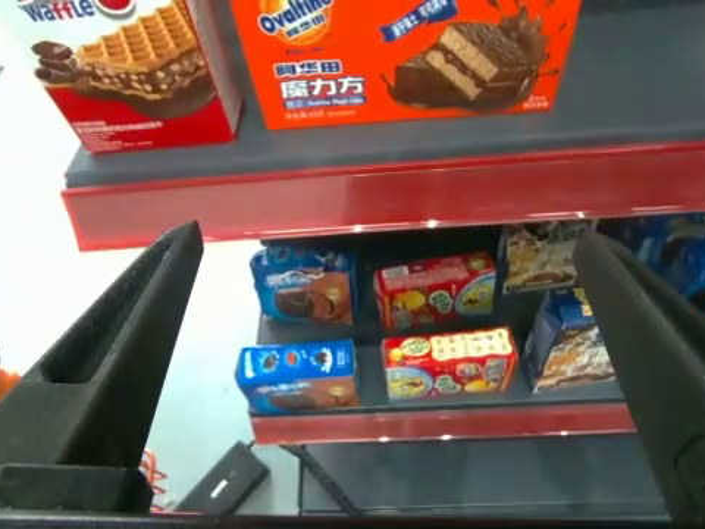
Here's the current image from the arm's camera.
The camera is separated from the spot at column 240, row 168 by 0.267 m.
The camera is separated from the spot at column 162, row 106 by 0.257 m.
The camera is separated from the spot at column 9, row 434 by 0.070 m.
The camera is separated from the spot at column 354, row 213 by 0.275 m.
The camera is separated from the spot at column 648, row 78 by 0.289 m.
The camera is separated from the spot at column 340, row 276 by 0.596 m.
